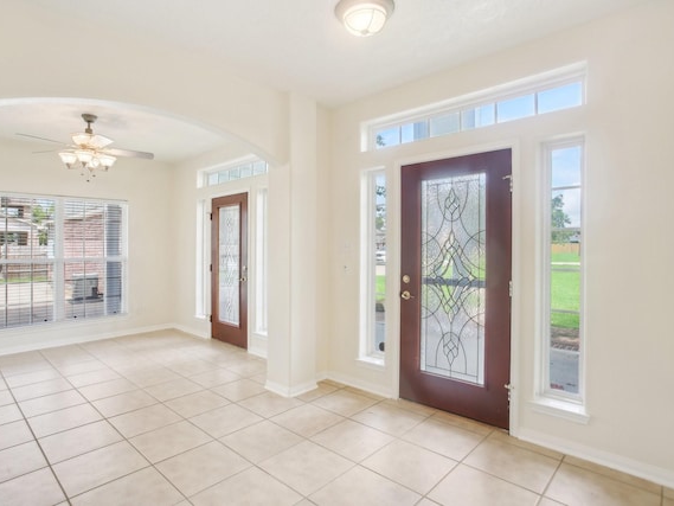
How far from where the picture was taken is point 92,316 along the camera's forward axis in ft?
18.8

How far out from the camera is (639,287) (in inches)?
95.3

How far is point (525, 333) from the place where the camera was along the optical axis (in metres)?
2.86

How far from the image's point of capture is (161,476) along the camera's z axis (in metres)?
2.31

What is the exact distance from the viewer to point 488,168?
9.94 ft

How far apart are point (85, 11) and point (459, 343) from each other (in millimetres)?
3514

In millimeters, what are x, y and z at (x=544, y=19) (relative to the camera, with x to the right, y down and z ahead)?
(1336, -1508, 2541)

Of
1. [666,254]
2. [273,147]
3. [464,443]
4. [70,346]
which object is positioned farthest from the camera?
[70,346]

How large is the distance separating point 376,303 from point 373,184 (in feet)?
3.94

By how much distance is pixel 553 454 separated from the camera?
8.64 feet

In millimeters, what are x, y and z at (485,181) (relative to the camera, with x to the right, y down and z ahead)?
(1156, -557, 3065)

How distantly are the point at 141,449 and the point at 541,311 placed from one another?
2.99m

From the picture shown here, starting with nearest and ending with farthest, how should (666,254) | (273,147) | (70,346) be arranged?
(666,254) < (273,147) < (70,346)

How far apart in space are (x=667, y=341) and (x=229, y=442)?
9.40ft

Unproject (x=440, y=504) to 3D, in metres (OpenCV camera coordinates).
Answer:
(0.56, 1.36, 2.12)

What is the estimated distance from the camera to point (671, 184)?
233cm

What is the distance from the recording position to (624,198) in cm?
246

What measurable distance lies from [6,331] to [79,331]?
846 mm

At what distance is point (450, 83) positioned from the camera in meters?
3.20

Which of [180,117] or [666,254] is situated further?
[180,117]

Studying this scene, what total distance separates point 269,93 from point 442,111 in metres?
1.56
